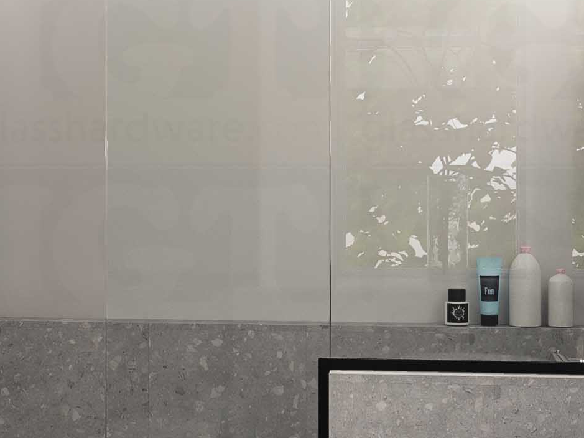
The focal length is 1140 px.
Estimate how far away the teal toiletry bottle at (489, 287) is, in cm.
213.5
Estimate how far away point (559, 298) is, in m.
2.14
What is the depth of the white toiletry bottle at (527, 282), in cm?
213.3
